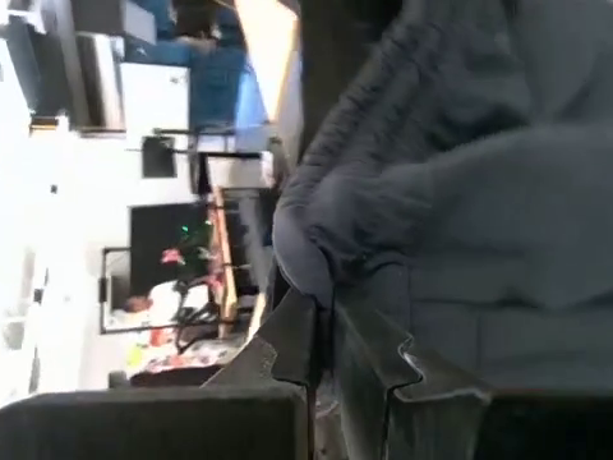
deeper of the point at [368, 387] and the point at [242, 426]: the point at [368, 387]
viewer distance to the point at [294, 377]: 2.4 in
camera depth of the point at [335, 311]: 3.6 in
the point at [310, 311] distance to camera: 3.4 in
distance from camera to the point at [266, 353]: 2.7 in
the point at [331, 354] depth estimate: 3.7 in
